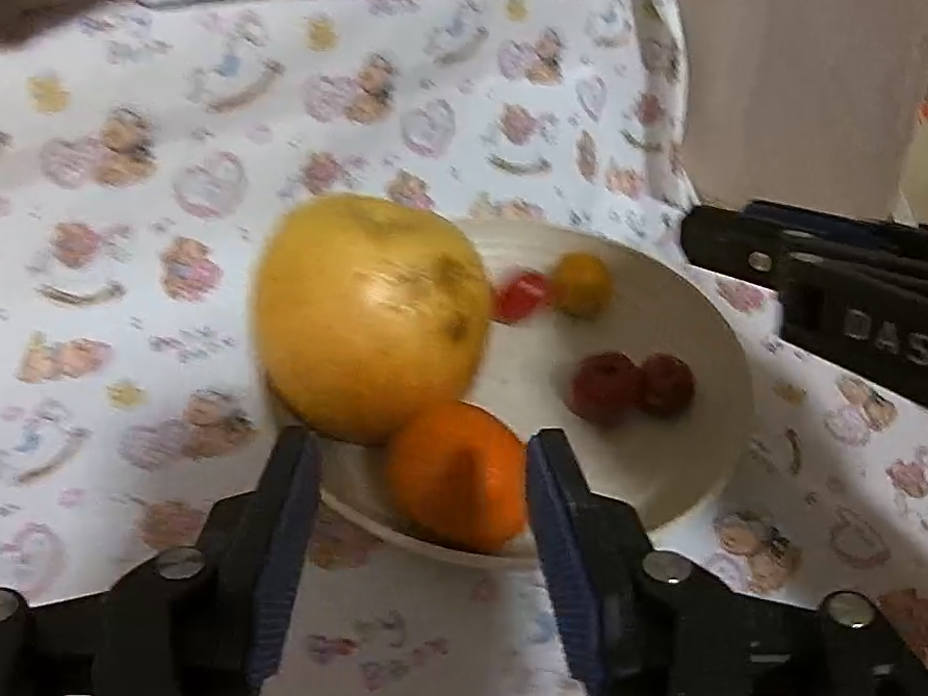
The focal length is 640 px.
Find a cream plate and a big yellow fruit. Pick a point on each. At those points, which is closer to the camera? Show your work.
Cream plate: pixel (665, 468), depth: about 21.5 cm
Big yellow fruit: pixel (369, 294), depth: about 19.1 cm
Comparison: 19.1 < 21.5
Closer to the camera: big yellow fruit
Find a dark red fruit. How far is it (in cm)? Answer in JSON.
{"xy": [665, 380], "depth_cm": 23.3}
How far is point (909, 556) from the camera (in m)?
0.177
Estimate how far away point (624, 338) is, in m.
0.277
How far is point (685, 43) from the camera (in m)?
0.401
